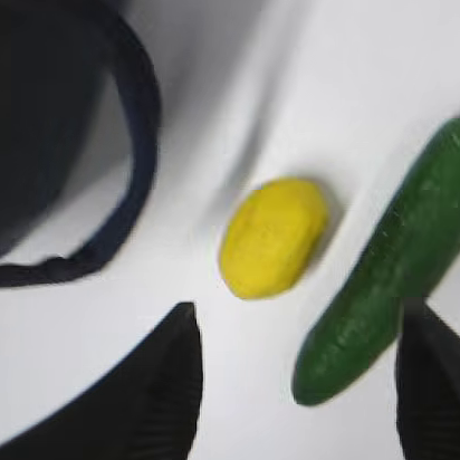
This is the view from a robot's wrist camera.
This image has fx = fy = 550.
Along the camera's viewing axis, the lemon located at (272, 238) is 26.5 centimeters out.
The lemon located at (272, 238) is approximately 4.5 centimeters in width.
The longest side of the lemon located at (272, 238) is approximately 6.8 centimeters.
